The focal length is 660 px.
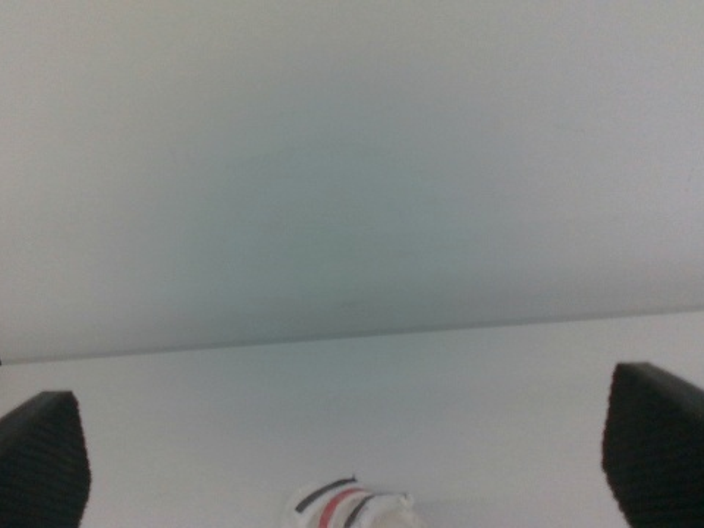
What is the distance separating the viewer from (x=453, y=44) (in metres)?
0.58

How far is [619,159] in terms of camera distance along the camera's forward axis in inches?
25.12

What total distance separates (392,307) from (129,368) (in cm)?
26.0

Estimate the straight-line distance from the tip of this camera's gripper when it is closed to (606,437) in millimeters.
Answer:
48

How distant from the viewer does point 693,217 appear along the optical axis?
0.67m

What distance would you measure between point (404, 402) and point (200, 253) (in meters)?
0.25

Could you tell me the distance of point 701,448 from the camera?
0.09m

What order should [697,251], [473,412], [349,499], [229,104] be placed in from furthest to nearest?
[697,251] > [229,104] > [473,412] > [349,499]

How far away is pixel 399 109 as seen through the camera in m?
0.60

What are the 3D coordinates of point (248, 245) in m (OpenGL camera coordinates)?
(-0.099, 0.018, -0.632)

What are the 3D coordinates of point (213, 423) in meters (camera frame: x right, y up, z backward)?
(-0.106, -0.122, -0.505)

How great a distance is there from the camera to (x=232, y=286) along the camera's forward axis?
0.65 meters

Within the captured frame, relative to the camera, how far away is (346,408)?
516 mm

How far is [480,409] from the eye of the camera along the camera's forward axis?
51.1 cm

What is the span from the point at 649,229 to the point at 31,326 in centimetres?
61.2

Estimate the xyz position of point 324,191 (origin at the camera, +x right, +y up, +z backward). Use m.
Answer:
(-0.025, 0.068, -0.621)

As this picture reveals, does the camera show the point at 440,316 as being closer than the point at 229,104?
No

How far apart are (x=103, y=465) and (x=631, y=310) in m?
0.53

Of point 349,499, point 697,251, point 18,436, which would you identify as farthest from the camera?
point 697,251

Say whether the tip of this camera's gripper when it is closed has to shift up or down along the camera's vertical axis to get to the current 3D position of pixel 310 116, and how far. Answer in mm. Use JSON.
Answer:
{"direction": "up", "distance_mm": 161}

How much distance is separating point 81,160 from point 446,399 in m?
0.38

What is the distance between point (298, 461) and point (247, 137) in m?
0.29

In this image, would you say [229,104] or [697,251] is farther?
[697,251]

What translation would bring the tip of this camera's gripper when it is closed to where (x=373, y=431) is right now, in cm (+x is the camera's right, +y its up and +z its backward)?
(1.7, -9.4, -36.8)

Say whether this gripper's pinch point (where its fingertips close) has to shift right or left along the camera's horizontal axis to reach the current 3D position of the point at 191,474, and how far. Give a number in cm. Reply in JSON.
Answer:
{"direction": "left", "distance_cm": 10.9}

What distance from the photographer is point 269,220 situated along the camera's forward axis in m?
0.62
